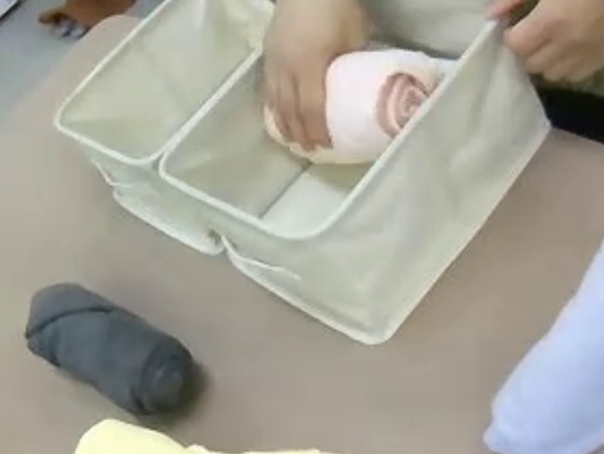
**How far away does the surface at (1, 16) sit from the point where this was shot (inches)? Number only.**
163.5

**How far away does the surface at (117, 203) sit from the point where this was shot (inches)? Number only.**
36.5

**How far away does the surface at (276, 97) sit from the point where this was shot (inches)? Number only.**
26.6

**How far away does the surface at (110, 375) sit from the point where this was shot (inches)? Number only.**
25.8

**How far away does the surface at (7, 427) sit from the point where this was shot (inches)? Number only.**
29.9

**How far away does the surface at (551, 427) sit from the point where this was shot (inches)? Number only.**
19.4

